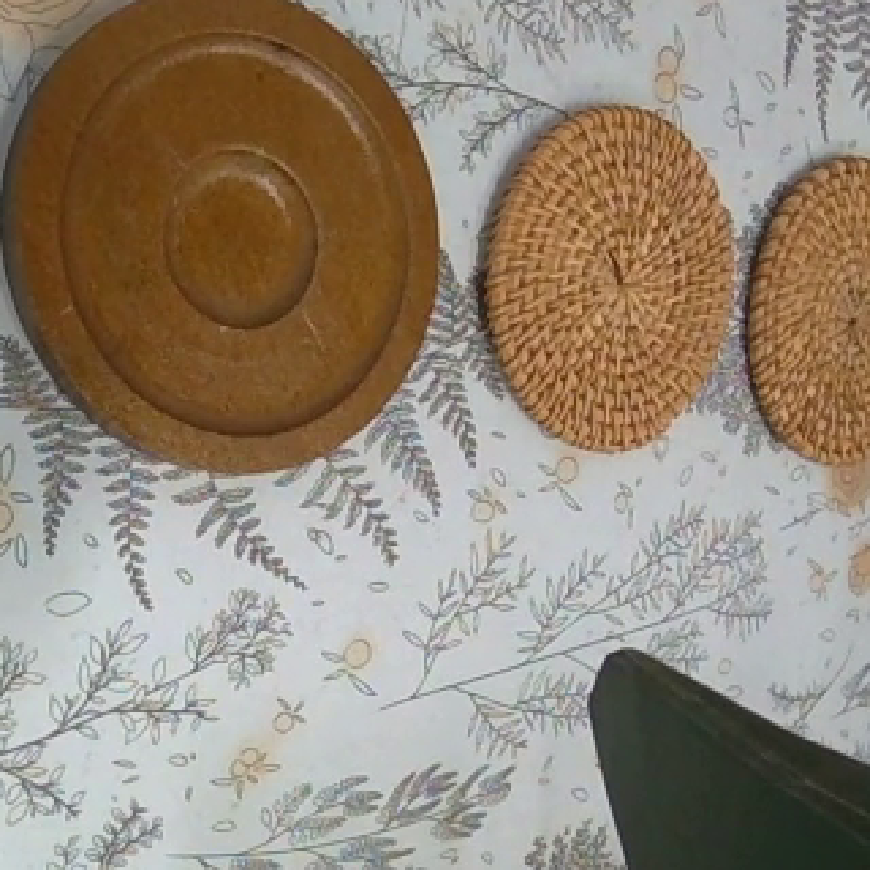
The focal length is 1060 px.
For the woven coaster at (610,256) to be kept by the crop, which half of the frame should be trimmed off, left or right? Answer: left
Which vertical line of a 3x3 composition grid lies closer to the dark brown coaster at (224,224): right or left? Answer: left
